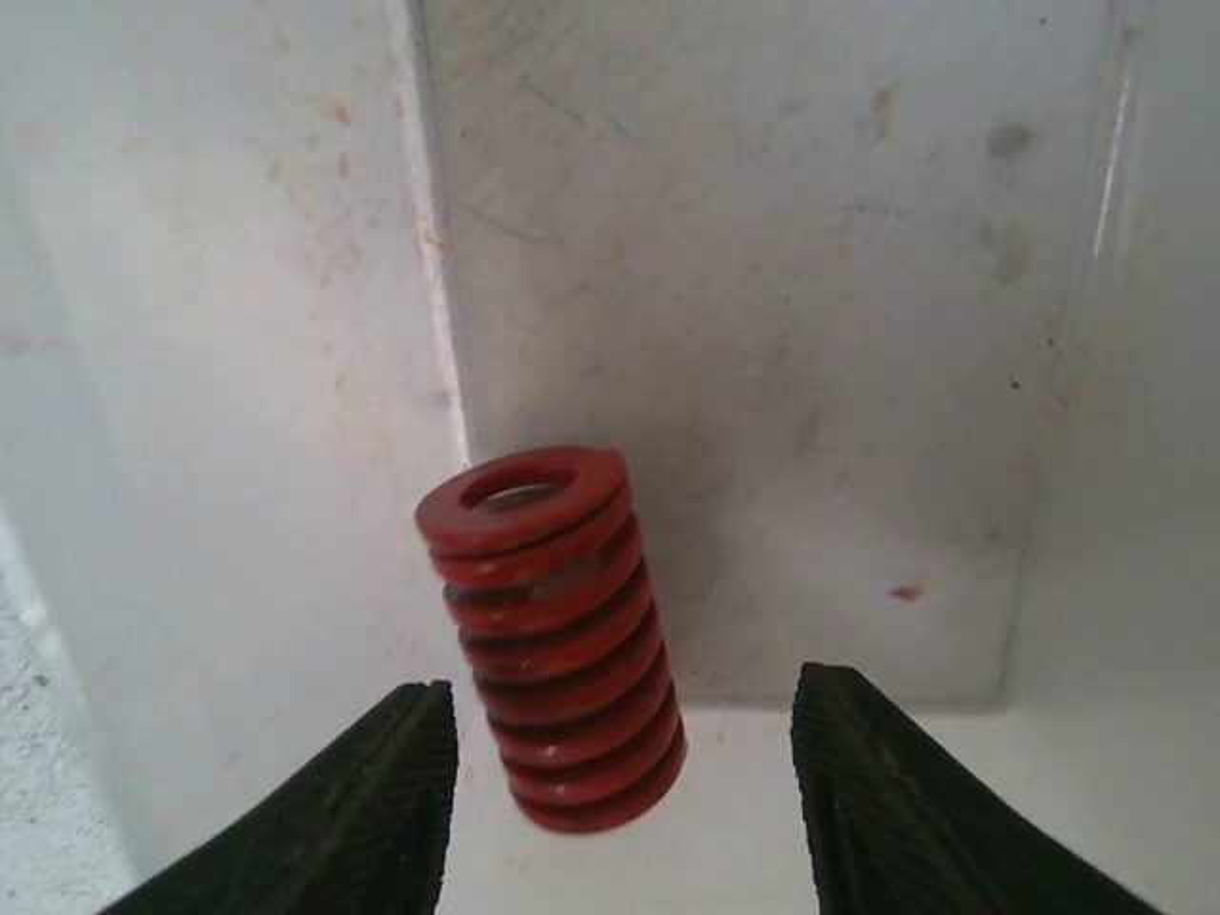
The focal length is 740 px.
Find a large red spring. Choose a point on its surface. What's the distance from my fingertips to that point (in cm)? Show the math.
Where the fingertips would meet: at (611, 710), depth ≈ 9.6 cm
Large red spring: at (530, 534), depth ≈ 9.1 cm
Forward = object depth − fingertip depth = 9.1 − 9.6 = -0.5 cm
Right of the fingertips ≈ -1.0 cm
Down from the fingertips ≈ -2.3 cm
Distance = √(forward² + right² + down²) = √((-0.5)² + (-1.0)² + (-2.3)²) = 2.6 cm
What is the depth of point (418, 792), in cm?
8.0
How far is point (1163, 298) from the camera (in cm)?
9.9
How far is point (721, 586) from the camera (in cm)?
12.4
